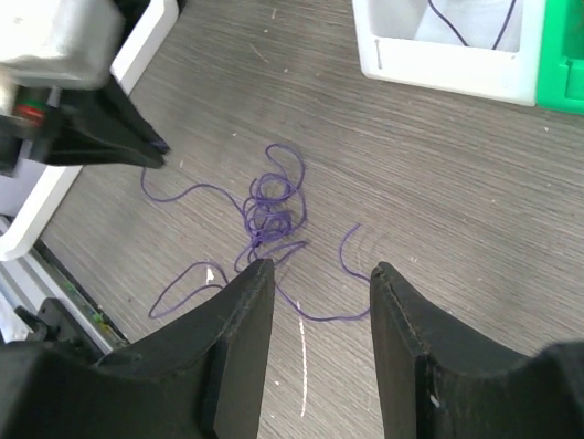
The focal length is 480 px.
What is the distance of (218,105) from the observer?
461mm

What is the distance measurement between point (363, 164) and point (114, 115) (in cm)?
17.0

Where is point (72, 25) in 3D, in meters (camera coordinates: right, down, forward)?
(-0.085, -0.075, 0.190)

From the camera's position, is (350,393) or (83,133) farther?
(350,393)

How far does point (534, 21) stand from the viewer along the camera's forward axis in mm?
230

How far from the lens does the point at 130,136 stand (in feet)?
1.021

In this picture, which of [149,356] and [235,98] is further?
[235,98]

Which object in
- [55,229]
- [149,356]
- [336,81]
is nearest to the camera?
[149,356]

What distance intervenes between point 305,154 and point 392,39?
0.117 metres

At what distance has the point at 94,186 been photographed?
1.825ft

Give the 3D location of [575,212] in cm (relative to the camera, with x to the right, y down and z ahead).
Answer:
(16.1, -0.4, 25.7)

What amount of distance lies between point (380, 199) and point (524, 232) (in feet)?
0.328

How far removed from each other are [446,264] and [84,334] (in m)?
0.375

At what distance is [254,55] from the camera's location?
1.465 feet

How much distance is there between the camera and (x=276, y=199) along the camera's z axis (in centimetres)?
39.0

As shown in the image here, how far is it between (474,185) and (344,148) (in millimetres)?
105

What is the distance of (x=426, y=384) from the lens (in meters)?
0.063

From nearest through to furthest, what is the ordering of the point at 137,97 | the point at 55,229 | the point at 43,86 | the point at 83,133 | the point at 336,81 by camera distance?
the point at 43,86
the point at 83,133
the point at 336,81
the point at 137,97
the point at 55,229

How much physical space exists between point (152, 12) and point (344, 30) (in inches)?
9.76

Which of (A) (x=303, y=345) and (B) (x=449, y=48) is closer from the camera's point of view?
(B) (x=449, y=48)

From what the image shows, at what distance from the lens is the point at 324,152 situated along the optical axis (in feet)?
1.224

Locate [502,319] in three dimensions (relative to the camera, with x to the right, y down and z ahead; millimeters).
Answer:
(123, 58, 268)

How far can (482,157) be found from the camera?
0.296 meters
